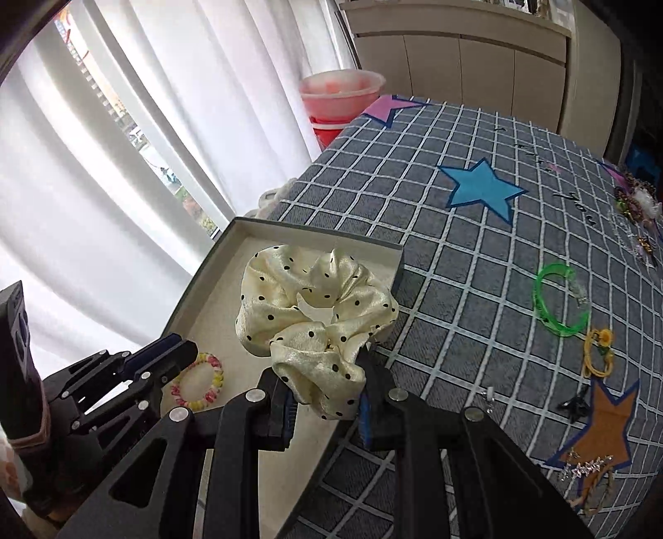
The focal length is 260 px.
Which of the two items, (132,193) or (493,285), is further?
(132,193)

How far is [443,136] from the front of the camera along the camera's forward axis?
33.8cm

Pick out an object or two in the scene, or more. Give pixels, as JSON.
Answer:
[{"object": "pink-and-yellow bead bracelet", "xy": [198, 382]}, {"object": "green open bangle", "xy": [557, 301]}, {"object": "cream polka-dot scrunchie", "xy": [315, 315]}]

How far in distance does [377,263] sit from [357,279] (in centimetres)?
12.1

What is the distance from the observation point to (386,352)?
20.8 cm

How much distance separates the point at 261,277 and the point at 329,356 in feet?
0.16

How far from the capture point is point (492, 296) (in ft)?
0.66

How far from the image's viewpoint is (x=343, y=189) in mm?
321

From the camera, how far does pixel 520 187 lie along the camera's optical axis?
0.25 meters

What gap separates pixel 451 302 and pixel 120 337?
674 mm

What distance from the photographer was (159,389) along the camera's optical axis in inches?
4.90

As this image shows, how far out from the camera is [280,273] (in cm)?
11.8

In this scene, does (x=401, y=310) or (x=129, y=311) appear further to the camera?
(x=129, y=311)

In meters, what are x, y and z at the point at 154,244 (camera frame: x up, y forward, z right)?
(0.091, 0.495, -0.396)

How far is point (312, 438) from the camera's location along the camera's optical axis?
0.18 m

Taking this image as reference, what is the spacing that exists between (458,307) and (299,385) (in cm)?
17.5

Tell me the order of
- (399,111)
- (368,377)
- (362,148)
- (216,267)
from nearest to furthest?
(368,377)
(216,267)
(362,148)
(399,111)

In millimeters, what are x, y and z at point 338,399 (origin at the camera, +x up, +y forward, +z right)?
(-47, 95, 6)
